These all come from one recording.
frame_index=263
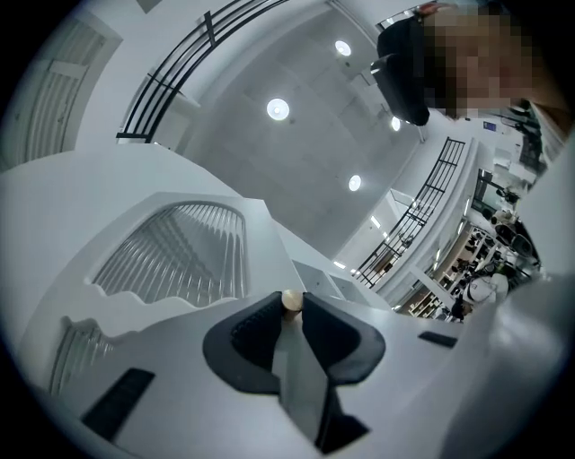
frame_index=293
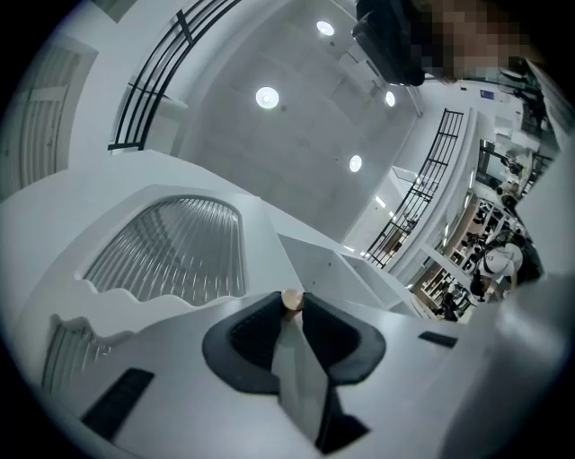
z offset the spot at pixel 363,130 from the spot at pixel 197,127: 160 centimeters
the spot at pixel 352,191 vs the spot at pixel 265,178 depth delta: 88 centimeters
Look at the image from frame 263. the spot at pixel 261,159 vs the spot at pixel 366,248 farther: the spot at pixel 366,248
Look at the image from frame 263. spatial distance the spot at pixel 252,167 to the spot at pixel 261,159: 40 centimeters
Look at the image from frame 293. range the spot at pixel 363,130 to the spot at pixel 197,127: 536 centimeters
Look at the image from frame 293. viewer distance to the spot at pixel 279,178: 450 centimeters
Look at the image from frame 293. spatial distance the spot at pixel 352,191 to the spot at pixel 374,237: 293 centimeters
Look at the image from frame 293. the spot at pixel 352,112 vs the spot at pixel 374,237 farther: the spot at pixel 374,237
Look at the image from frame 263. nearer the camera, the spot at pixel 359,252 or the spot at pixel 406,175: the spot at pixel 406,175
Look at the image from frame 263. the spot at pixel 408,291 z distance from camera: 345 centimeters
